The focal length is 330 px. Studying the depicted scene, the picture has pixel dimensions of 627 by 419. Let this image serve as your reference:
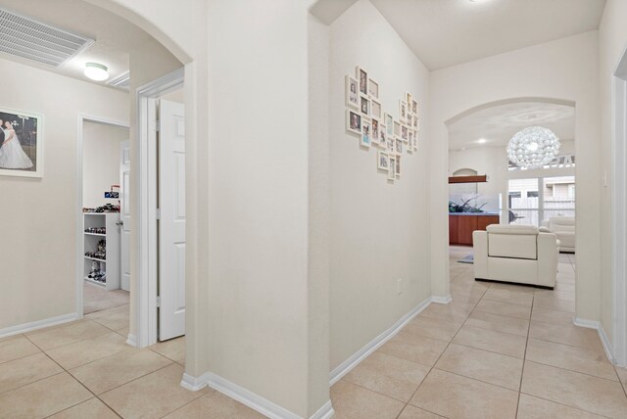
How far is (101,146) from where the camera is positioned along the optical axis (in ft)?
19.0

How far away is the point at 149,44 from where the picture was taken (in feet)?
8.68

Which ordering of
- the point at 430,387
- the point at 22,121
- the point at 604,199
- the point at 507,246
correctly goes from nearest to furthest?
the point at 430,387
the point at 604,199
the point at 22,121
the point at 507,246

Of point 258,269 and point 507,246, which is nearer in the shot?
point 258,269

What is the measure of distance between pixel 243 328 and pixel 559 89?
3546 millimetres

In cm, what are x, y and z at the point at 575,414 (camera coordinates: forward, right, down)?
(174, 139, 109)

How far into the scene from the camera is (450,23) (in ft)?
9.46

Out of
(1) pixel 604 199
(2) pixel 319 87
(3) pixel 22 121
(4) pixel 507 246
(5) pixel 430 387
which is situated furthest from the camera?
(4) pixel 507 246

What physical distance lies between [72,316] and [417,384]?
3416mm

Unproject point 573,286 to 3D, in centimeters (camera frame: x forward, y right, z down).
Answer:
(441, 349, 103)

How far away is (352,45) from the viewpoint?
7.60ft

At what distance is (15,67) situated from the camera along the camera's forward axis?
3.11 metres

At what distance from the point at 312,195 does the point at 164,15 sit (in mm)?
1324

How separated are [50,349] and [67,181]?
167cm

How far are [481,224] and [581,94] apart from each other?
6.37 meters

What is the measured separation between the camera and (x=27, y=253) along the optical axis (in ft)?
10.4

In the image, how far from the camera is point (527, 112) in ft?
20.1

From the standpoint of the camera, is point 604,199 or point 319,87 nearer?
point 319,87

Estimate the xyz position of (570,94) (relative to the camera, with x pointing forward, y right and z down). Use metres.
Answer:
(3.09, 2.42, -1.08)

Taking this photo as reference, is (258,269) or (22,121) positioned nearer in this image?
(258,269)

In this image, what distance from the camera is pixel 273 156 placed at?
1.74 meters

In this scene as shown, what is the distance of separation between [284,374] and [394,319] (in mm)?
1461

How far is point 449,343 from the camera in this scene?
266 centimetres
